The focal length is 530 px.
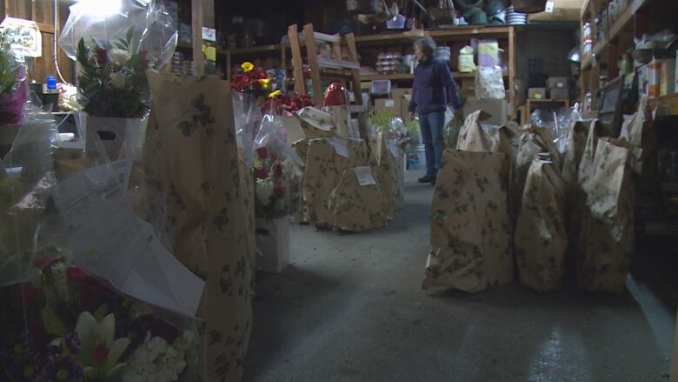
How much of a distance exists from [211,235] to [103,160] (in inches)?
10.8

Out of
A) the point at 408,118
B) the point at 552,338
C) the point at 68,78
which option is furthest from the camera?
the point at 408,118

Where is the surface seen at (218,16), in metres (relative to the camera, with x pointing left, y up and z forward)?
(1.78, 2.58, 7.88)

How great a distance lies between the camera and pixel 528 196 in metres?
1.93

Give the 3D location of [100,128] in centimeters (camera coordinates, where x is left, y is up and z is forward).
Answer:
(50, 13, 111)

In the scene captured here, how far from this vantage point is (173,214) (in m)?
1.00

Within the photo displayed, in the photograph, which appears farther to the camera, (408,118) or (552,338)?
(408,118)

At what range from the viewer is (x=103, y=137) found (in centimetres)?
112

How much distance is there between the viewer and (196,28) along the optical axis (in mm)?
1639

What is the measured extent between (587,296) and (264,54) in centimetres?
671

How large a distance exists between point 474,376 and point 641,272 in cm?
120

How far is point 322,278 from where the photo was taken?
218 cm

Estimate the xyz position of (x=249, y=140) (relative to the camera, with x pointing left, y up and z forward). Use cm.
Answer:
(32, 18, 192)

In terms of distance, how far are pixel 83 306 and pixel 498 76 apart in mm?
6470

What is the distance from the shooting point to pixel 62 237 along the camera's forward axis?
0.73 metres

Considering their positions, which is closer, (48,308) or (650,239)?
(48,308)

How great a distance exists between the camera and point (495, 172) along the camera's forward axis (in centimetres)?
195

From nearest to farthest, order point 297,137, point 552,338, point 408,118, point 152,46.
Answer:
point 152,46 → point 552,338 → point 297,137 → point 408,118

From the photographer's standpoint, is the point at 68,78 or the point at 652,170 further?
the point at 68,78

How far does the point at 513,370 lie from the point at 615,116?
1854 mm

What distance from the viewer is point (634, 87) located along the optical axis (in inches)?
111

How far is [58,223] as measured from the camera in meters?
0.73

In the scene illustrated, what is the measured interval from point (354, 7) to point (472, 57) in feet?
9.90
